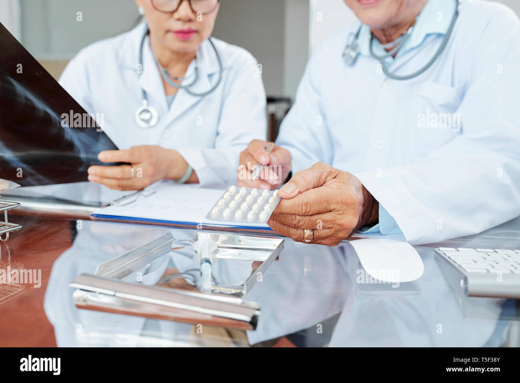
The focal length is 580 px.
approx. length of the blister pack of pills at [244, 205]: 3 inches
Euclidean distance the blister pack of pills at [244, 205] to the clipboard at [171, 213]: 7 inches
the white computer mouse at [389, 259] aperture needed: 2 inches
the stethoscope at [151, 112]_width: 7 inches
